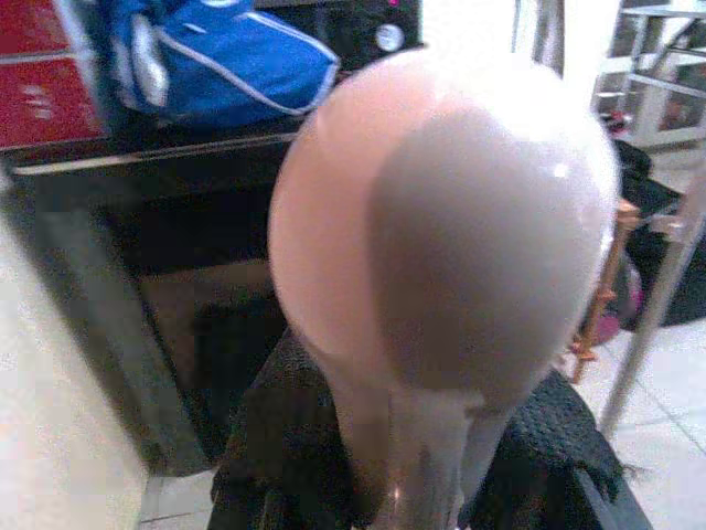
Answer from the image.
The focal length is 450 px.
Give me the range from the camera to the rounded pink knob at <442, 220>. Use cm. Around 5 centimetres.
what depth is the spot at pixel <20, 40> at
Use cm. Around 54 centimetres.
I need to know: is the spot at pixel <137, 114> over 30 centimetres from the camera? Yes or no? yes
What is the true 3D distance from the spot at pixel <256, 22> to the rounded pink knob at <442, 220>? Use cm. Looks like 66 centimetres.
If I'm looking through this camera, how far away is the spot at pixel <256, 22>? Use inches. 24 inches or so.
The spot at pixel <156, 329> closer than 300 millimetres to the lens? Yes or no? no
